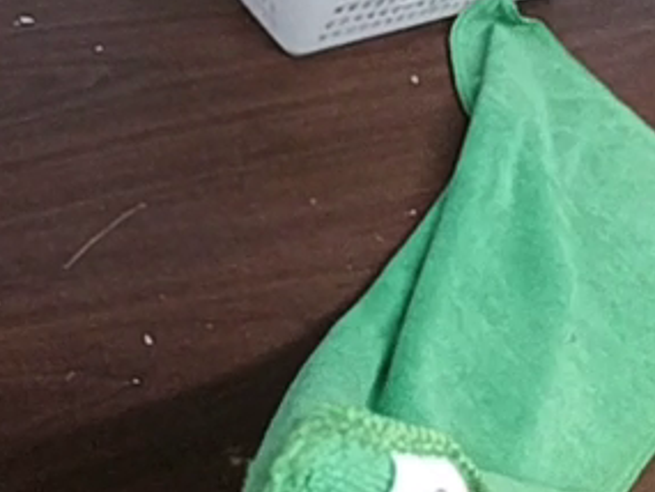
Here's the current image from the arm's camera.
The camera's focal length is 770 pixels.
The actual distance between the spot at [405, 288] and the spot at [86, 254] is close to 0.155 m.
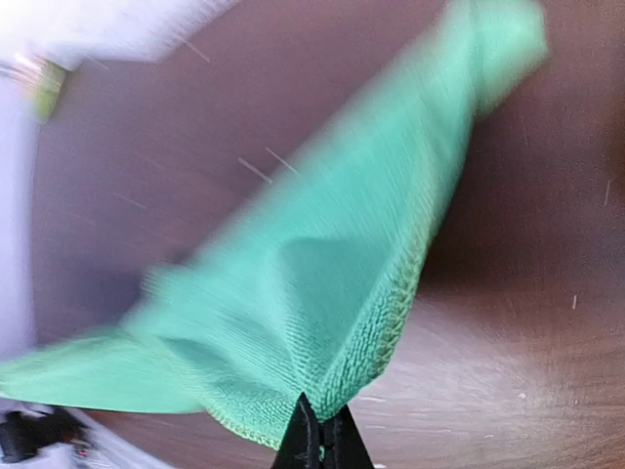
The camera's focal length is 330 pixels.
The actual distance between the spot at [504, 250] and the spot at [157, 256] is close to 0.297 m.
